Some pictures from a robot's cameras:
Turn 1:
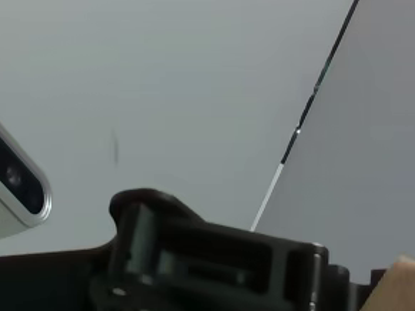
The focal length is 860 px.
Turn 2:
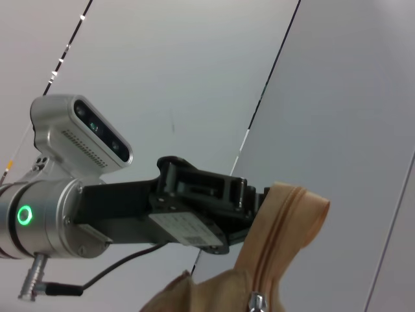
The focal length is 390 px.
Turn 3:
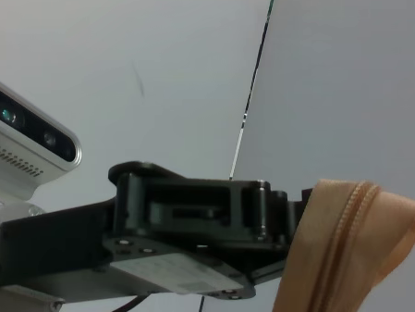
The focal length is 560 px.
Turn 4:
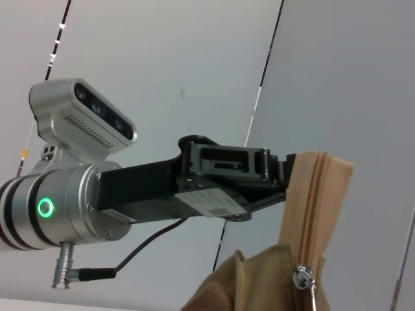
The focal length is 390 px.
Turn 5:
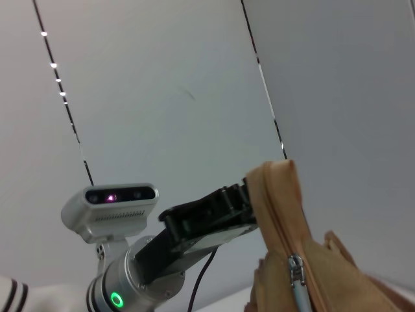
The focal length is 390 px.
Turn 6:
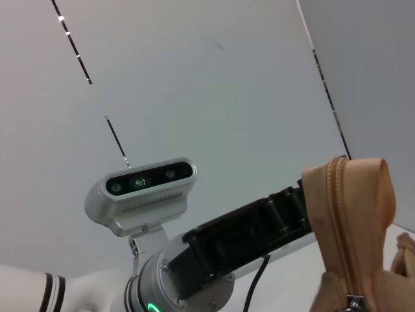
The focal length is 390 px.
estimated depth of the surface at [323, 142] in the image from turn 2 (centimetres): 78.0
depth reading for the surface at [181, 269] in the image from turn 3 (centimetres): 23.2
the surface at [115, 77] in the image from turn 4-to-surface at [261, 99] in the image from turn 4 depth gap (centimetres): 17.6
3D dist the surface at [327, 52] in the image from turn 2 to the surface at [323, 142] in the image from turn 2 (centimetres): 23.8
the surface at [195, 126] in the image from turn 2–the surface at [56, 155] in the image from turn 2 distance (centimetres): 50.4
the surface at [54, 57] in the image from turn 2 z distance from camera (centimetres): 70.5
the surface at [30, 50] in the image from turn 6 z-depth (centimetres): 67.0
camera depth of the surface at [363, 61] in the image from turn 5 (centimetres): 62.9
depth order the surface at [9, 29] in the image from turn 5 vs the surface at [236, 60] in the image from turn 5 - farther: surface at [236, 60] in the image from turn 5
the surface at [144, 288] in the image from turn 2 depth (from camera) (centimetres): 82.5
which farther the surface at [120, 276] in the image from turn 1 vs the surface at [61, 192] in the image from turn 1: surface at [61, 192] in the image from turn 1
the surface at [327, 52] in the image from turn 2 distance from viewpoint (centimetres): 89.4
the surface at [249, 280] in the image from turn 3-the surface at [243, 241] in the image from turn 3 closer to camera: surface at [243, 241] in the image from turn 3
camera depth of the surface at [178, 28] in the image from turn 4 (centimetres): 79.5
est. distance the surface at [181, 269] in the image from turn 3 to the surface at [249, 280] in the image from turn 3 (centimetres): 3.1
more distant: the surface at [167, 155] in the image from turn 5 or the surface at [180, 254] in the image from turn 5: surface at [167, 155] in the image from turn 5
